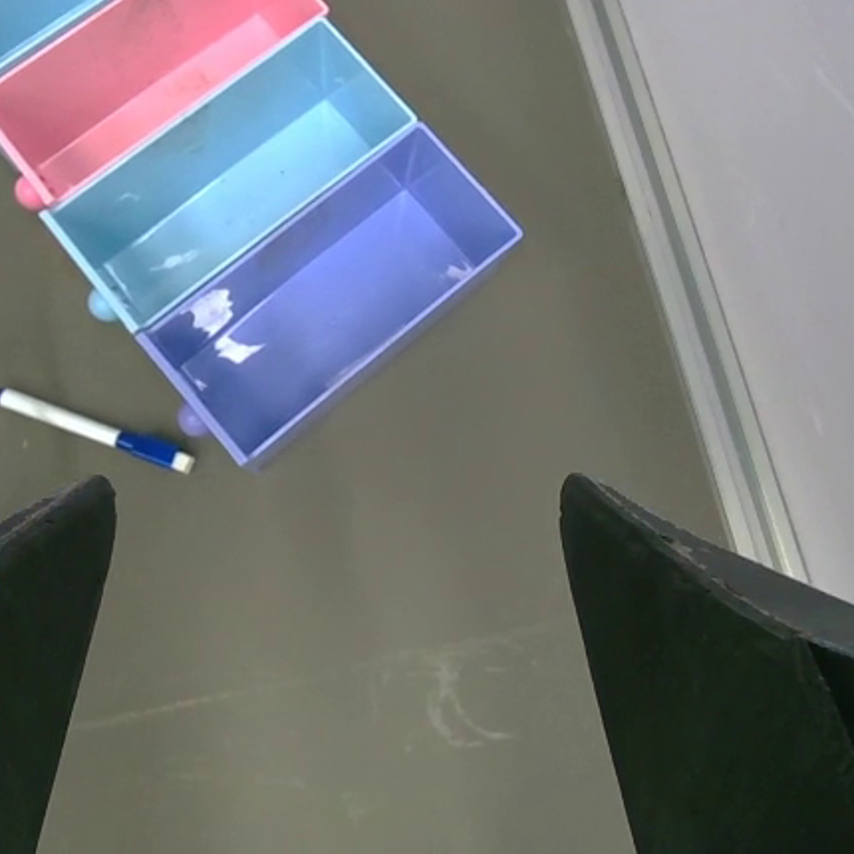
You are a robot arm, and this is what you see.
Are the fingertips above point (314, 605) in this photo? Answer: Yes.
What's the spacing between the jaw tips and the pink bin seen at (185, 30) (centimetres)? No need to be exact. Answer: Around 37 centimetres.
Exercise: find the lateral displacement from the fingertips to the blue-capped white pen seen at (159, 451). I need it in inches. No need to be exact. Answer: Left 4 inches.
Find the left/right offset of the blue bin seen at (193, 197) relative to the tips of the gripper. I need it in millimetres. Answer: Left 85 millimetres.
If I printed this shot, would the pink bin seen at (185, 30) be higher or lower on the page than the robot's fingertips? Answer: Higher.
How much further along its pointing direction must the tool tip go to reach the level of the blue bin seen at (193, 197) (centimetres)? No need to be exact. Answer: Around 28 centimetres.
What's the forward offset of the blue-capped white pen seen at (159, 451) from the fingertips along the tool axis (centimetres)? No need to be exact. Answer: Around 15 centimetres.
